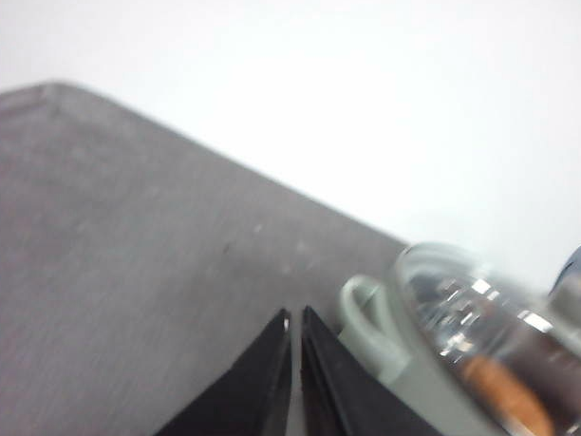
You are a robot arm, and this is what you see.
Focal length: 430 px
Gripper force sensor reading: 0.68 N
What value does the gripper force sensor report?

0.68 N

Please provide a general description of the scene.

A dark grey surface with a rounded corner extends across the view against a plain white background. At the lower right there is a pale container with a handle and a shiny, transparent top, through which something orange is visible. Dark gripper fingers appear at the bottom edge of the image.

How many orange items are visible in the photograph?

One.

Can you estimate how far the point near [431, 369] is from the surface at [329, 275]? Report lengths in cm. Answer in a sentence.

A string stretched from the surface at [329, 275] to the point near [431, 369] would measure 32cm.

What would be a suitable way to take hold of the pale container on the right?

Grip it gently by its handle.

